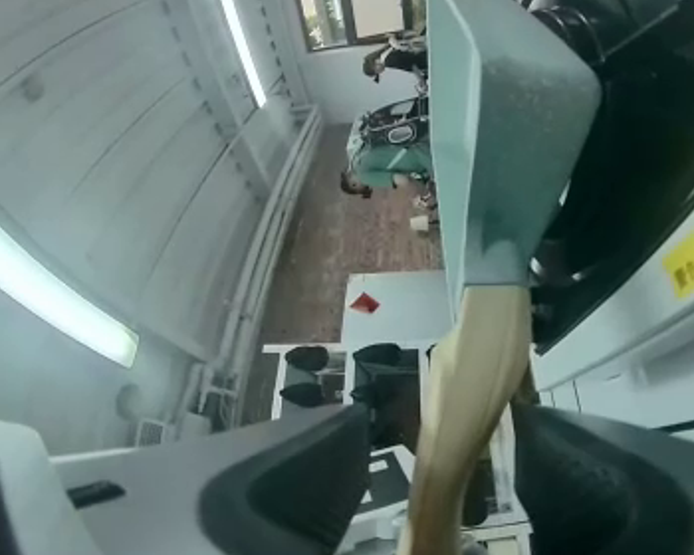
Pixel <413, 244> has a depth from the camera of 2.99 m.
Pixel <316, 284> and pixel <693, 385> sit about 3.00 m from each other.
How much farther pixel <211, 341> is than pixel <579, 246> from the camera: 2.57 m.
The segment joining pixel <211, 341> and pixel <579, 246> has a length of 2.95 m.
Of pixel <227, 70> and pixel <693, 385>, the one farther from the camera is pixel <227, 70>.
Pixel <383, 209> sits 3.37 m from the camera.
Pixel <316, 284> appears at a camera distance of 3.05 m.
